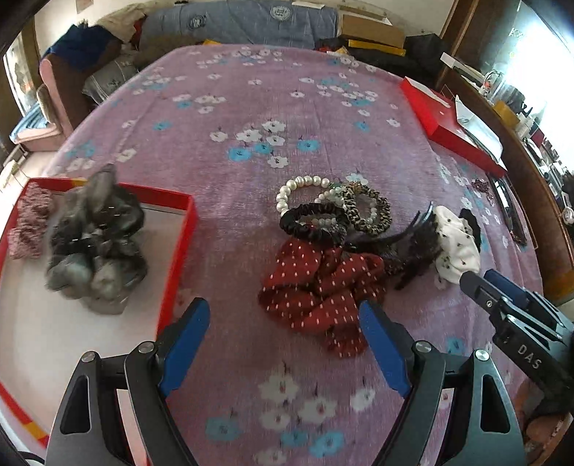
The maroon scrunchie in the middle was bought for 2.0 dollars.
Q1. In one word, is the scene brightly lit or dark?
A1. Bright

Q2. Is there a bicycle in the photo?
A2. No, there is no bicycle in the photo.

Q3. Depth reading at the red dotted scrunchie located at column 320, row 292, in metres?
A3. 0.138

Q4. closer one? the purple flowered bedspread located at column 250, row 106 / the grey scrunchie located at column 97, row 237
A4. grey scrunchie

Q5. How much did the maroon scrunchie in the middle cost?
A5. The maroon scrunchie cost 2.0 dollars.

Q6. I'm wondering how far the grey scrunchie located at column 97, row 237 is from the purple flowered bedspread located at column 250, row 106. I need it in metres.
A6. 0.249

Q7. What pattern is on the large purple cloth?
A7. It has a pattern of white and blue flowers.

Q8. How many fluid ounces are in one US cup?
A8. There are 8 US fluid ounces in one US cup.

